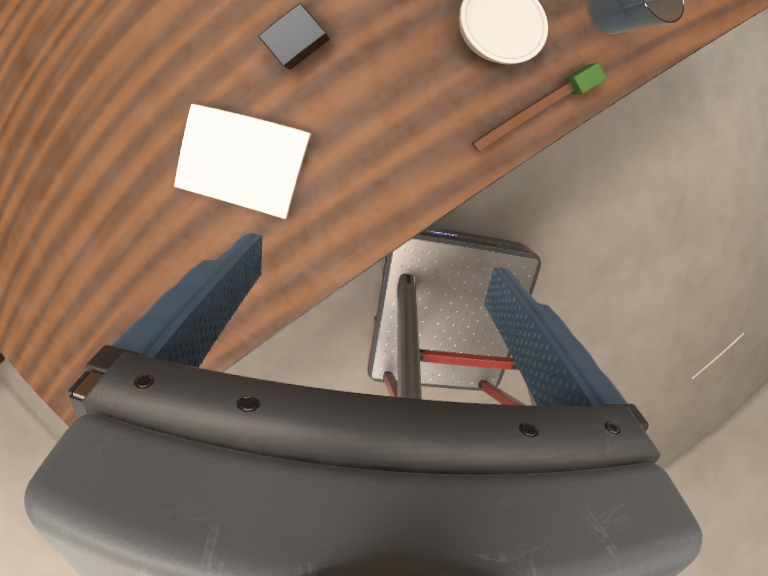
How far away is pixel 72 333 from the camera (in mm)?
531

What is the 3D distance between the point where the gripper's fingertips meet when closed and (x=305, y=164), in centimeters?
28.0

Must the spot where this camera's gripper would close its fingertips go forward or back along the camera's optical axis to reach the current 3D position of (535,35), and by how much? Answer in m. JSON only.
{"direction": "forward", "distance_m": 0.133}

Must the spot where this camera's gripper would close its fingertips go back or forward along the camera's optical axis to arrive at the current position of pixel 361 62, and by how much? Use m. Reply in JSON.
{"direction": "forward", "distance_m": 0.176}

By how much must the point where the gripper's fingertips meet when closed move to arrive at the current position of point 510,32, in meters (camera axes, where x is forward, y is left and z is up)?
(0.133, -0.145, 0.275)

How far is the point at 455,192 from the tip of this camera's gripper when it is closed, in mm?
282

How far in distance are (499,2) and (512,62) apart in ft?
0.243

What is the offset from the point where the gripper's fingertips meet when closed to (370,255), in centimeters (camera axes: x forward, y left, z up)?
(27.6, 1.4, 3.2)

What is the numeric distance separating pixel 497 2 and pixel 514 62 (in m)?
0.075

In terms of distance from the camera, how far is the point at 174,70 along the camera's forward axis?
1.225 feet

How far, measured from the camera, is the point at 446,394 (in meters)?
1.703

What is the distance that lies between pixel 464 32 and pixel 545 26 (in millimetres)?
99

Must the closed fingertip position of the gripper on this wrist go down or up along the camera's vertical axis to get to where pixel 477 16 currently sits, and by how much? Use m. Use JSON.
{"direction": "up", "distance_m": 0.288}

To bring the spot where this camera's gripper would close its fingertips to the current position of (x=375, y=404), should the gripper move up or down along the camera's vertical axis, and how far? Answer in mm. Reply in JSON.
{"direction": "down", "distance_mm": 34}

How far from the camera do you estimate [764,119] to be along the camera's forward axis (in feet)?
3.641

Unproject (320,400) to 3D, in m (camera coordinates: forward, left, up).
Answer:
(0.074, 0.013, -0.023)

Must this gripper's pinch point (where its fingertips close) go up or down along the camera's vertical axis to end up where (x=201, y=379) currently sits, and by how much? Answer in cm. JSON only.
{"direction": "down", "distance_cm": 2.9}

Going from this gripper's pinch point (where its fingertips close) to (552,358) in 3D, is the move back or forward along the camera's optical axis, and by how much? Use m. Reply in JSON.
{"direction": "back", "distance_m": 0.078}

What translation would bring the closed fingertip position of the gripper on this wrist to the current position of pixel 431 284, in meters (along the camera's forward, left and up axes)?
(1.051, -0.162, 0.002)

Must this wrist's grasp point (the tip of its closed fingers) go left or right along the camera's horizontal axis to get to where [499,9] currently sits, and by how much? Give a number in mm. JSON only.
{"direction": "right", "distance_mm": 132}
